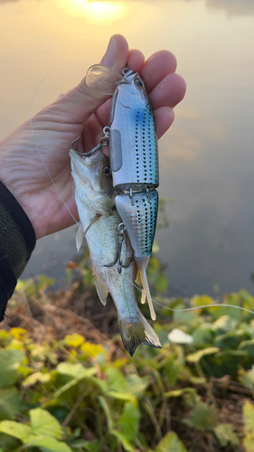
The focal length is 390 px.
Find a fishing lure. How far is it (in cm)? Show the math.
Location: (131, 159)
Endpoints: (124, 69), (155, 318)
Size in pixels = √((155 − 124)² + (318 − 69)²) = 251 px
True size ≈ 18.0 cm
Distance = focal length × true size / size in pixels = 390 × 18.0 / 251 = 28.0 cm
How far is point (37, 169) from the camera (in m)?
0.349
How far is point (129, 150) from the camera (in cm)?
27.8
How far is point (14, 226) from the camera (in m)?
0.313
